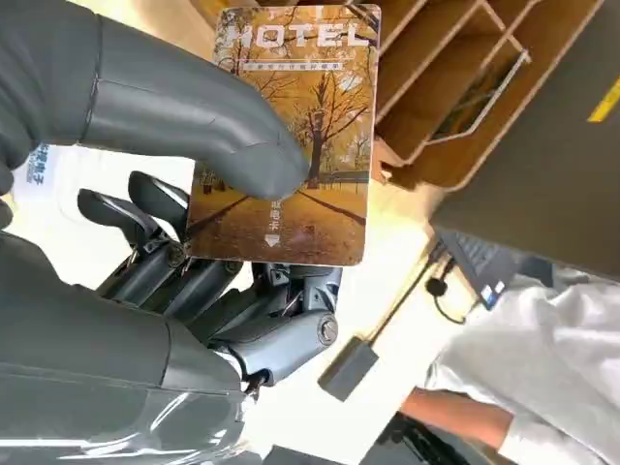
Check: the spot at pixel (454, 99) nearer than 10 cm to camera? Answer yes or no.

no

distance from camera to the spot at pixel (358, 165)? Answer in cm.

approx. 12.1 cm

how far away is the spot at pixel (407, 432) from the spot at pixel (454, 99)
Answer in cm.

approx. 218.4 cm

